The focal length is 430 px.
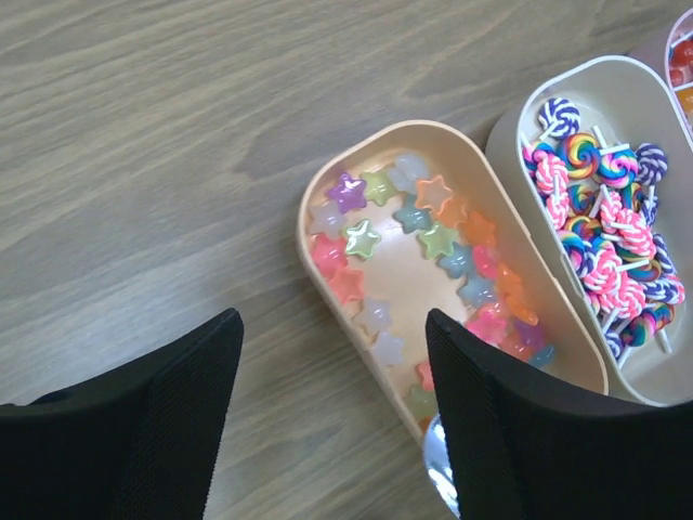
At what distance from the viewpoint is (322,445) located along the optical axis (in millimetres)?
234

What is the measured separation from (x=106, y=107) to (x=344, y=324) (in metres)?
0.17

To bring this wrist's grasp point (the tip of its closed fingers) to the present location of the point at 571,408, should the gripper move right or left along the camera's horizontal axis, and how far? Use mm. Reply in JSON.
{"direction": "right", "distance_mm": 40}

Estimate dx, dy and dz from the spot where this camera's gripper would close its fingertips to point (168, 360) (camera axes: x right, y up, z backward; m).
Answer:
(-0.035, -0.003, 0.052)

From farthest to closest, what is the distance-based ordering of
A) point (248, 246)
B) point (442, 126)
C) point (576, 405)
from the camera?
point (248, 246) → point (442, 126) → point (576, 405)

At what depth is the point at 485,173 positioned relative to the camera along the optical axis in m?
0.21

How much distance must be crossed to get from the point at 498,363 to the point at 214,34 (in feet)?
0.74

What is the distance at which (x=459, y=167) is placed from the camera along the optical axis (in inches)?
8.69

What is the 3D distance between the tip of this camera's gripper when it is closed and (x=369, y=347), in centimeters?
8.7

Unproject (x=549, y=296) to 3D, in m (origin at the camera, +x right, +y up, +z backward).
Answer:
(0.107, -0.017, -0.225)

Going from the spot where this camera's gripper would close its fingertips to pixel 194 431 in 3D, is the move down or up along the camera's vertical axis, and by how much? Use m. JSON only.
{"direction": "down", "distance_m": 0.022}

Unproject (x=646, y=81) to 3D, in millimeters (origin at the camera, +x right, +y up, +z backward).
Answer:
(164, 101, -231)

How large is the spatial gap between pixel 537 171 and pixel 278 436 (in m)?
0.21

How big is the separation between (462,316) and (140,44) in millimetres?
229

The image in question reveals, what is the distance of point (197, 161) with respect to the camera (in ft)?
0.74

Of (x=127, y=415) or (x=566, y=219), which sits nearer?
(x=127, y=415)

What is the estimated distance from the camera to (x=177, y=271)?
8.74 inches

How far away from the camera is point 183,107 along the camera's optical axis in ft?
0.74

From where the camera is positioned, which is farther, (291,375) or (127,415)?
(291,375)

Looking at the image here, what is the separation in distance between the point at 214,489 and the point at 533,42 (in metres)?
0.32

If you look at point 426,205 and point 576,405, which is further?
point 426,205

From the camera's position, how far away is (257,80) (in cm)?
23.2

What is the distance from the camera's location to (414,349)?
0.24 m

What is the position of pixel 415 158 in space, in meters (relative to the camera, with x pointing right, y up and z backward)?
(0.035, 0.057, -0.226)

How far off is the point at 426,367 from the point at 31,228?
21.7 cm

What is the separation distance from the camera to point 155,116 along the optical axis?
22.2 centimetres

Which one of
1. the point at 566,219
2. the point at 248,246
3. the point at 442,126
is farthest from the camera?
the point at 566,219
